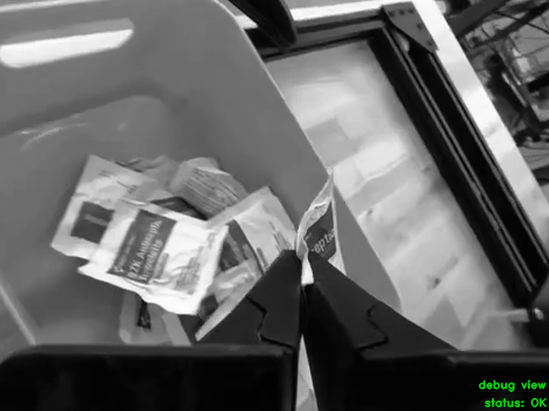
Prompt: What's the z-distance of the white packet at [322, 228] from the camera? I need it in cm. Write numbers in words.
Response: twelve centimetres

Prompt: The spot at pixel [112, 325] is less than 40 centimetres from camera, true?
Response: yes

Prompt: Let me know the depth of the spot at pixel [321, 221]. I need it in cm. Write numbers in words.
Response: twelve centimetres

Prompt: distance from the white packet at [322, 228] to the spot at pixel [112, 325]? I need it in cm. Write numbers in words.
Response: thirteen centimetres

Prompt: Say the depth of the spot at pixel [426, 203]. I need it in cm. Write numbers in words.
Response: thirty-six centimetres

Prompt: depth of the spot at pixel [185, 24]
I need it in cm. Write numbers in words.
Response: nineteen centimetres

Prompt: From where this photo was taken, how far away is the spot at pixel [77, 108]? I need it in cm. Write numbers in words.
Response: twenty centimetres

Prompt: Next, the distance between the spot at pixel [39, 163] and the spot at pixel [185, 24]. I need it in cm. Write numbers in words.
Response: ten centimetres

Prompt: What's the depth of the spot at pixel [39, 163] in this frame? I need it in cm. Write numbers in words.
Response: nineteen centimetres

